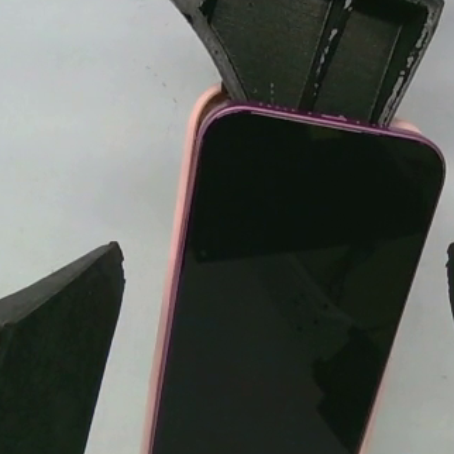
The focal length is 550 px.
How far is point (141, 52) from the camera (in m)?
0.441
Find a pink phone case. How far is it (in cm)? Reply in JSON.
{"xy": [212, 105], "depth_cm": 15.2}
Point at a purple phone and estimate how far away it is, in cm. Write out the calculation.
Position in the image: (306, 213)
Endpoints: (165, 301), (393, 339)
Apparent size = sqrt((393 - 165)^2 + (339 - 301)^2) = 231 px
True size: about 7.0 cm
Distance = focal length * true size / apparent size = 550 * 7.0 / 231 = 16.7 cm
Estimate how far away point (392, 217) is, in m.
0.157
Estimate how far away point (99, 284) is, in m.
0.130
